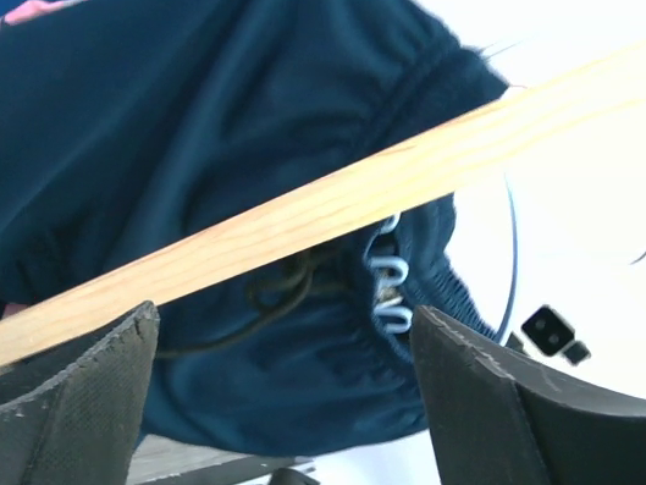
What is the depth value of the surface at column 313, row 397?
36.6 centimetres

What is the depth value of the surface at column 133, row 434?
11.9 centimetres

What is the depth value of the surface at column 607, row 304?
79.1 centimetres

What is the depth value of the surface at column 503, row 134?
17.1 centimetres

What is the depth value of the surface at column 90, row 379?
9.3 centimetres

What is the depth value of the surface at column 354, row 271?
31.8 centimetres

